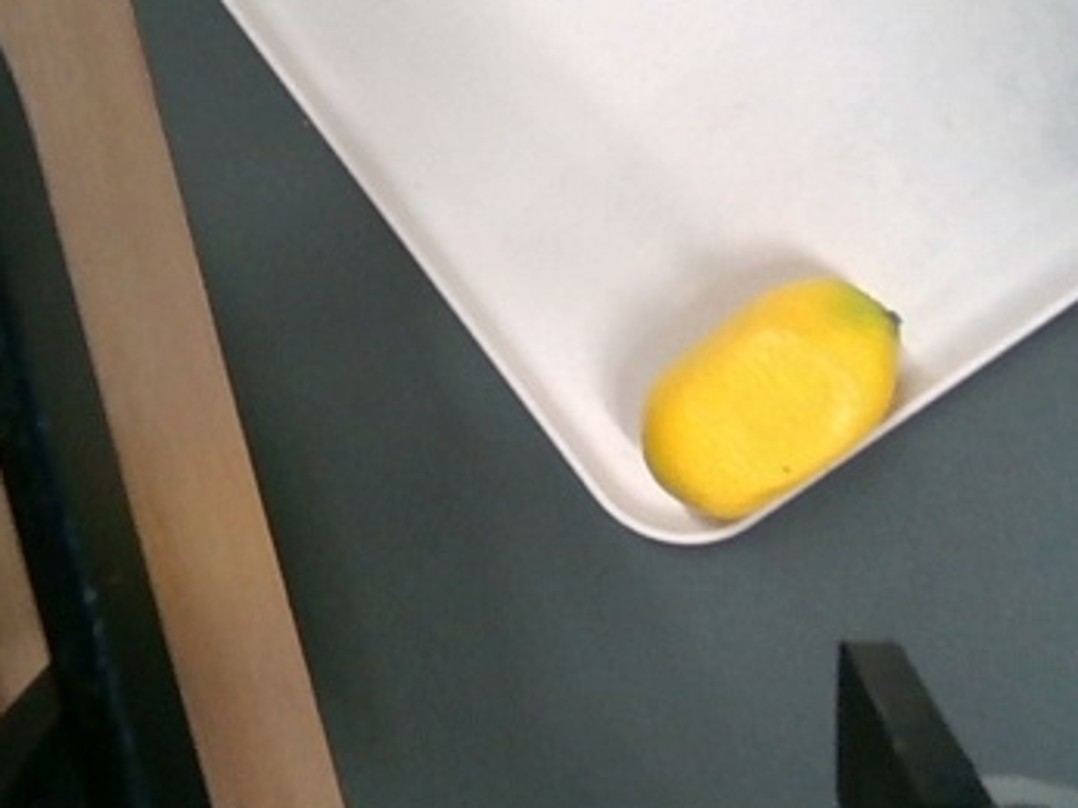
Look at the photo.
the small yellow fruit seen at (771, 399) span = 8.1 cm
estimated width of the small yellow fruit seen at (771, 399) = 4.8 cm
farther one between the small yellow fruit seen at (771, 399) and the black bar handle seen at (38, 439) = the small yellow fruit
